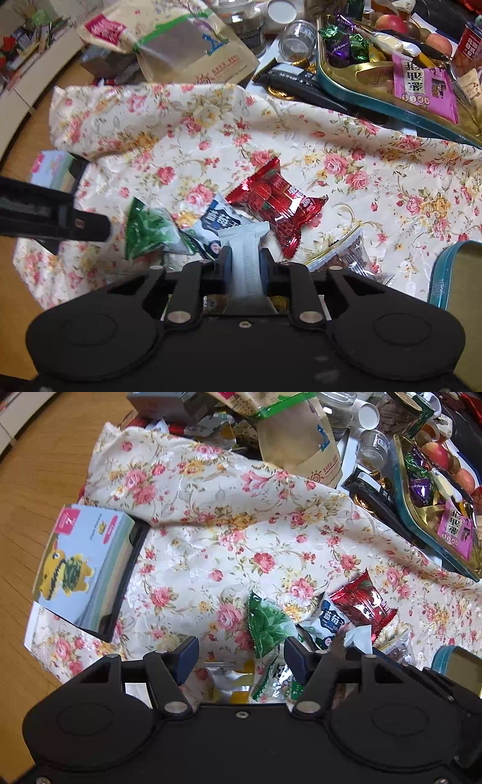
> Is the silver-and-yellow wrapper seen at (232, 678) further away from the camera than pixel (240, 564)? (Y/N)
N
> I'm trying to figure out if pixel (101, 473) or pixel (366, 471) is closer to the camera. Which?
pixel (101, 473)
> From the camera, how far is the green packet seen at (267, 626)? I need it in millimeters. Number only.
222
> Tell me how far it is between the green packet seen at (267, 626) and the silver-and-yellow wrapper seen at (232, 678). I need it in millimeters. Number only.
67
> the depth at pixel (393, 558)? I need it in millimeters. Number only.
274
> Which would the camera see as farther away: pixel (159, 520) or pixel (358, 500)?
pixel (358, 500)
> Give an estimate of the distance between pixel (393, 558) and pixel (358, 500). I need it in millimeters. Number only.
98
